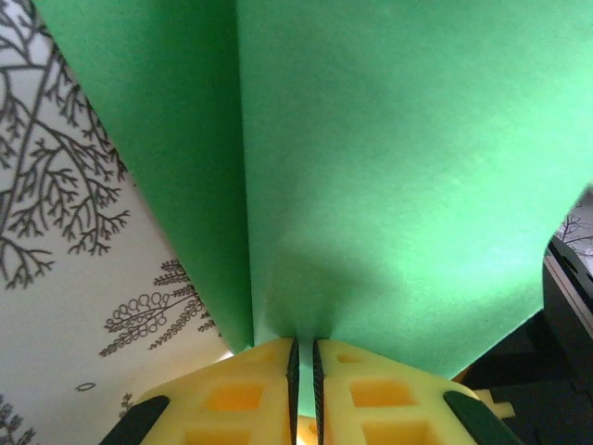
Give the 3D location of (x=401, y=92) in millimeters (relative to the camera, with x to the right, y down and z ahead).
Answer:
(17, -22, 61)

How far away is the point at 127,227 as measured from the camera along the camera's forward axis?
0.222ft

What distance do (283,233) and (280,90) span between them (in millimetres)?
29

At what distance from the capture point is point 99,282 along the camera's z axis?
6.6 cm

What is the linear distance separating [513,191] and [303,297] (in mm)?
50

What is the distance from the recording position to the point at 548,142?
6.4 centimetres

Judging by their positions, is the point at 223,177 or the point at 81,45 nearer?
the point at 81,45

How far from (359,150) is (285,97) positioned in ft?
0.054

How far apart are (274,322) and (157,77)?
0.201 ft

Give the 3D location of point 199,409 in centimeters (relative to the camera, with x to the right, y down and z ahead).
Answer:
(-1.7, 3.2, 6.1)

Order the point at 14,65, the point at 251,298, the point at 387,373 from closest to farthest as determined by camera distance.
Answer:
the point at 14,65, the point at 387,373, the point at 251,298

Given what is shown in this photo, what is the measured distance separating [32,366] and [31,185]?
3.1cm

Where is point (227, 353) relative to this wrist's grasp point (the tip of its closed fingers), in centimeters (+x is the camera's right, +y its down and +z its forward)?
(-2.1, 0.1, 0.3)

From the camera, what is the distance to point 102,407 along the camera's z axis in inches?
2.87

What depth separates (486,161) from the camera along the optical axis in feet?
0.222

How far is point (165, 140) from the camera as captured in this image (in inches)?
2.66

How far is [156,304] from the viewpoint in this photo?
0.076 metres

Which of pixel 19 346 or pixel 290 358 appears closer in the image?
pixel 19 346

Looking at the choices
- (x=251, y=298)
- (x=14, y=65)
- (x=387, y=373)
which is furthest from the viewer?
(x=251, y=298)

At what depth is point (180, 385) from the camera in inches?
2.68

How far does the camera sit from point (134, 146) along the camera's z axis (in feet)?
0.211

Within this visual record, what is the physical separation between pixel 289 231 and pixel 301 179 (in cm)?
1.2

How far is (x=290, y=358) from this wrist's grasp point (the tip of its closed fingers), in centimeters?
1.5

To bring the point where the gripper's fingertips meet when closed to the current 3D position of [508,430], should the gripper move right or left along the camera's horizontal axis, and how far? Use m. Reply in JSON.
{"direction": "right", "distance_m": 0.030}

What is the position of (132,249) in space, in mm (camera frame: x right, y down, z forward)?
(-32, 5, 69)
